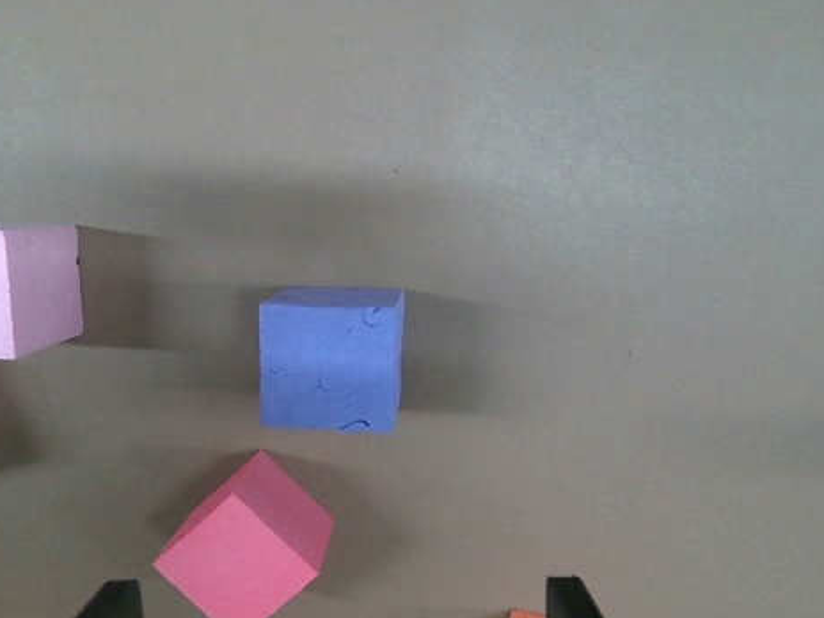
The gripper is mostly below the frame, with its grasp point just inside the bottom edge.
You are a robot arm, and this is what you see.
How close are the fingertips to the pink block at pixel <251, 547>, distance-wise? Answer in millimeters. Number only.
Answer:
184
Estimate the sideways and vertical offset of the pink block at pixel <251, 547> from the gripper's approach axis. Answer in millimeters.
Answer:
left by 56; down by 61
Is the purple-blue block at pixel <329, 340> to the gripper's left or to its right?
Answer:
left
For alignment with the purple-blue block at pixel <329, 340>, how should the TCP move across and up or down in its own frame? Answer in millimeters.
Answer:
left by 15; up by 42
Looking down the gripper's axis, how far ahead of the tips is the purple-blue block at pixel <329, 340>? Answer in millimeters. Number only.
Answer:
152
